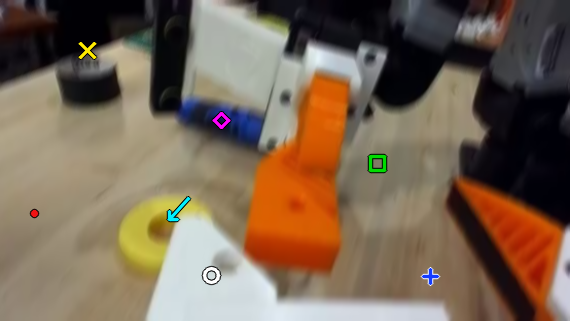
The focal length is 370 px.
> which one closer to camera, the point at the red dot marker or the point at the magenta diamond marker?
The point at the red dot marker
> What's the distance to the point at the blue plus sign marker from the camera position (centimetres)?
36.5 centimetres
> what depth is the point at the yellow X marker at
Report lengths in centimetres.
234.1 centimetres
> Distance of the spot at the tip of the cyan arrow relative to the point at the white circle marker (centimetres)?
26.8 centimetres
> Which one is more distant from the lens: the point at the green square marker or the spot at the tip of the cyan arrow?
The point at the green square marker
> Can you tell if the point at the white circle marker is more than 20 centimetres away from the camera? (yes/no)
No
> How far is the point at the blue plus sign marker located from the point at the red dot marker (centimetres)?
39.9 centimetres
